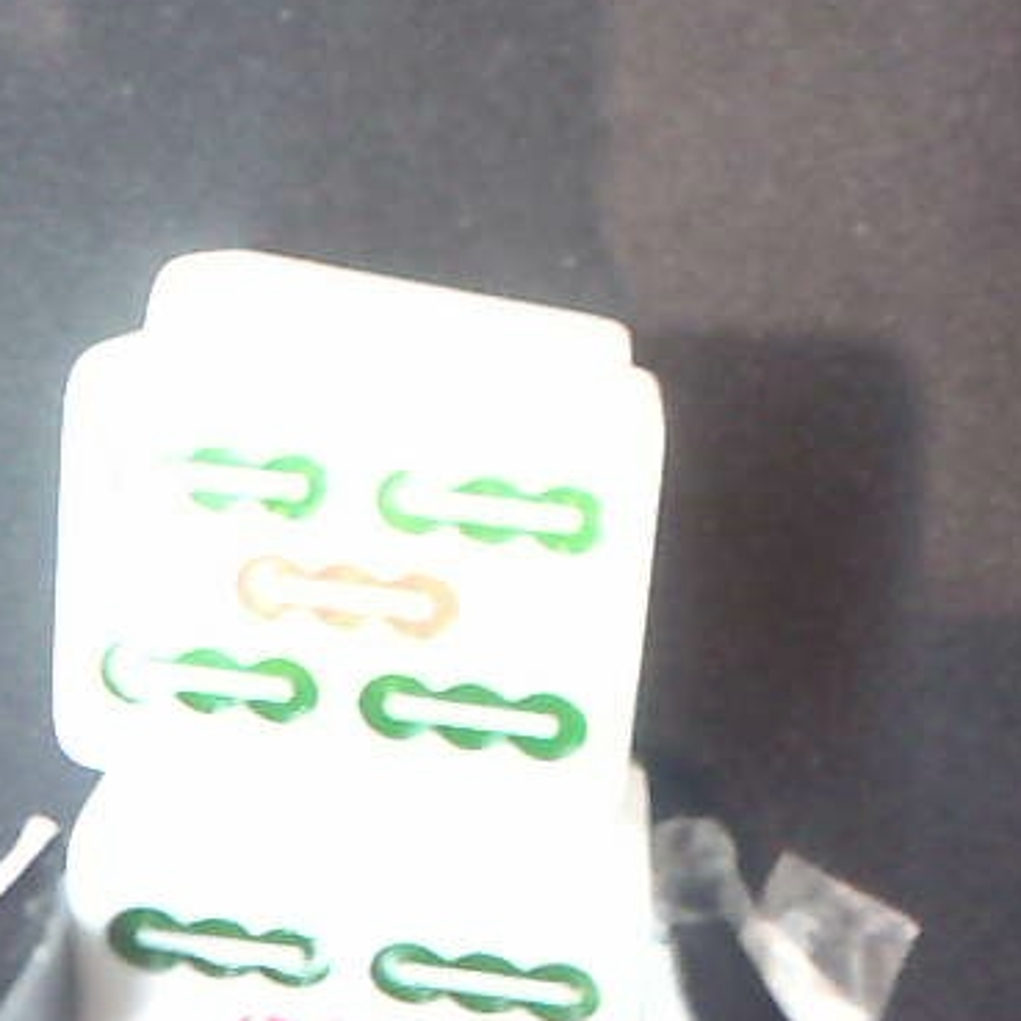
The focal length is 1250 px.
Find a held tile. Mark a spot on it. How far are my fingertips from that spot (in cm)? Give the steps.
Where the fingertips would meet: pixel (359, 888), depth ≈ 9.5 cm
Held tile: pixel (361, 908), depth ≈ 9.4 cm
Ahead = object depth − fingertip depth = 9.4 − 9.5 = -0.1 cm
Right of the fingertips ≈ 0.0 cm
Down from the fingertips ≈ 0.1 cm
Total distance = √(ahead² + right² + down²) = √((-0.1)² + 0.0² + 0.1²) = 0.1 cm
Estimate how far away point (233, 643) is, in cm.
9.3
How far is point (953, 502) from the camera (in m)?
0.127
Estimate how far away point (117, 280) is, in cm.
13.5
